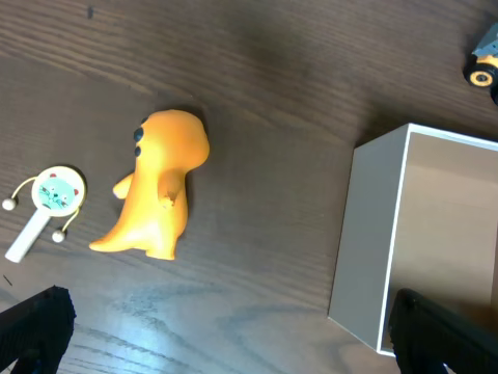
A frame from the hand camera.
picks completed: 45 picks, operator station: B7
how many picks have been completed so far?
45 picks have been completed.
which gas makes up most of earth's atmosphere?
Nitrogen
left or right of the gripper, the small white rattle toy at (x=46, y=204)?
For the small white rattle toy at (x=46, y=204), it's left.
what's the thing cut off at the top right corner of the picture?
It's part of a toy vehicle with black tires and yellow hubs.
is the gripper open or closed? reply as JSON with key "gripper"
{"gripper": "open"}
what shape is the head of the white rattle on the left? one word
Round
